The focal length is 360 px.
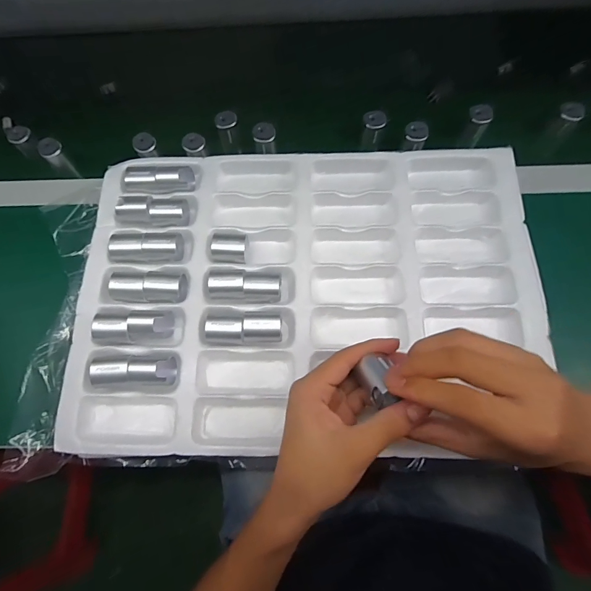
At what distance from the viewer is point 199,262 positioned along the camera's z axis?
0.37 metres

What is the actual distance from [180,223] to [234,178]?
8.7cm

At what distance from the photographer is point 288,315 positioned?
36.1 cm

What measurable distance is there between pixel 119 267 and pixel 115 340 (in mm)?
76

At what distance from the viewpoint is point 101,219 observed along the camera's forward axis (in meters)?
0.40

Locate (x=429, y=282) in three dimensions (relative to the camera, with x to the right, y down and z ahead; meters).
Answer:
(0.143, -0.013, 0.389)

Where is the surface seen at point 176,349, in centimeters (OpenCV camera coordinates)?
(-11.5, 5.3, 34.2)

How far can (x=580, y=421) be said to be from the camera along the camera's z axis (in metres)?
0.25

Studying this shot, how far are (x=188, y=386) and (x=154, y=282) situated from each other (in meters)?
0.11

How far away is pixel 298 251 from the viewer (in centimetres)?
37.7

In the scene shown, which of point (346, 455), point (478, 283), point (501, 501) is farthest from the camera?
point (501, 501)

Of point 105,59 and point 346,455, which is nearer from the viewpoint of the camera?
point 346,455

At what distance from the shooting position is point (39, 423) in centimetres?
37.3

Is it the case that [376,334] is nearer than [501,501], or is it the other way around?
[376,334]

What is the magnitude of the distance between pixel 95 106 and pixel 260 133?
0.32m

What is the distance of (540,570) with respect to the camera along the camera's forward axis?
42.0cm

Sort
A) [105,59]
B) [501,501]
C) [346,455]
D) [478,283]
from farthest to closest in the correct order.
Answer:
[105,59] → [501,501] → [478,283] → [346,455]

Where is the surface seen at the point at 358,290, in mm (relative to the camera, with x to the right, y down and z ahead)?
(66, -5, 382)

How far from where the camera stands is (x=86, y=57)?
561 millimetres

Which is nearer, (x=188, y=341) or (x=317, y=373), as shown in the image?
(x=317, y=373)

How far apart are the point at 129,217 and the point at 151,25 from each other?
0.45 meters

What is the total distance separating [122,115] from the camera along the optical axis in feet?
2.00

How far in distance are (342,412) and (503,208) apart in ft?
0.92
